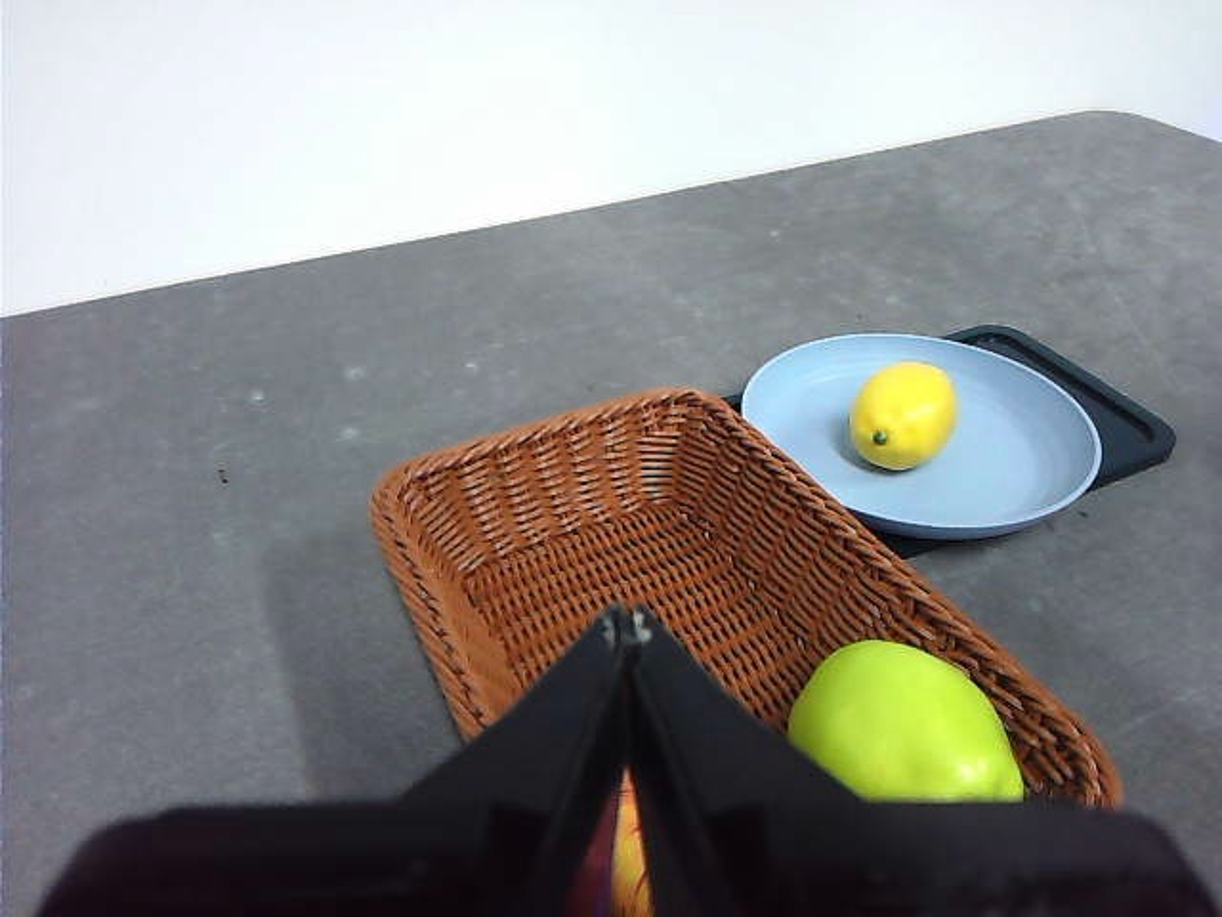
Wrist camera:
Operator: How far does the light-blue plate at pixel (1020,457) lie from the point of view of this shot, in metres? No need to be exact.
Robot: Roughly 0.52 metres
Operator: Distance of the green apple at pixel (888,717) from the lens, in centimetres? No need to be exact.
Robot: Roughly 29 centimetres
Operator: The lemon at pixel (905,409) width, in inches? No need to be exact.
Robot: Roughly 2 inches
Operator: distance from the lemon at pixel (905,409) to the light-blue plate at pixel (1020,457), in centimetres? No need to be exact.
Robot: Roughly 9 centimetres
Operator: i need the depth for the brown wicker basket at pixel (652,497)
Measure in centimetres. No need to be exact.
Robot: Roughly 48 centimetres
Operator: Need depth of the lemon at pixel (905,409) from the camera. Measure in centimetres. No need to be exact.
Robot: Roughly 48 centimetres
